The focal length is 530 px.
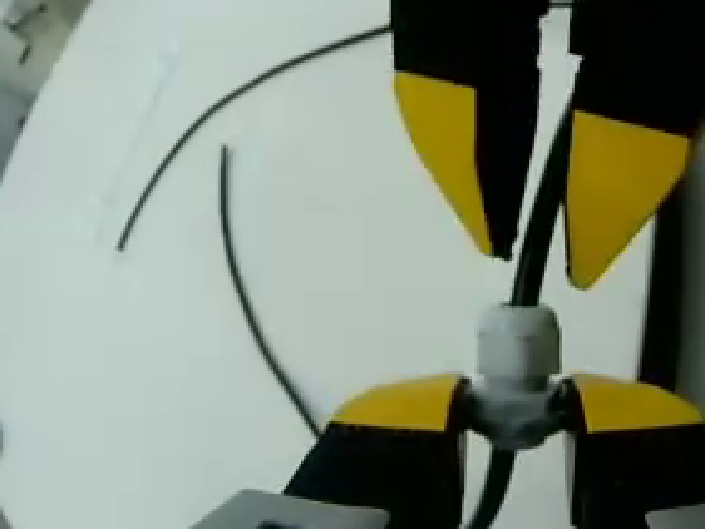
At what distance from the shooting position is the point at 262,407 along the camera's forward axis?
36.5cm

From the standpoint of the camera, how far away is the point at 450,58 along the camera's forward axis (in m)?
0.08

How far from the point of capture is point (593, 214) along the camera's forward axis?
3.21 inches

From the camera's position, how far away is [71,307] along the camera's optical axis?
57.3cm

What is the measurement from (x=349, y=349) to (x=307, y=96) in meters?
0.22

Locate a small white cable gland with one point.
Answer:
[510, 367]

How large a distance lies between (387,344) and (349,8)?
1.002 feet

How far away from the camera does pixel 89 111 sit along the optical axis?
0.73 meters

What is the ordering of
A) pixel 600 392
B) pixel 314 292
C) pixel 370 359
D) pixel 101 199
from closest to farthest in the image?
1. pixel 600 392
2. pixel 370 359
3. pixel 314 292
4. pixel 101 199

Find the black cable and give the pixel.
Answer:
(543, 216)

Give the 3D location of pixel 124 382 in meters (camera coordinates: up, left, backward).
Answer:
(-0.120, 0.222, -0.471)

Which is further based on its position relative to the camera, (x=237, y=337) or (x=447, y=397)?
(x=237, y=337)

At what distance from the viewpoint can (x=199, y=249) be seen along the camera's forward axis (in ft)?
1.49

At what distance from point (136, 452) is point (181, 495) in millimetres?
73

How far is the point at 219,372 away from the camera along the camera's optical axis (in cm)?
39.8

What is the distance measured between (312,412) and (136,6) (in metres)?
0.77

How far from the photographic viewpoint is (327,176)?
39.1 centimetres

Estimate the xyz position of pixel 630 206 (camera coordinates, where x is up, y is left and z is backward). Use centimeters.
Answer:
(0.8, -4.4, -7.6)

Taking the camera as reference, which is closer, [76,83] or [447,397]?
[447,397]
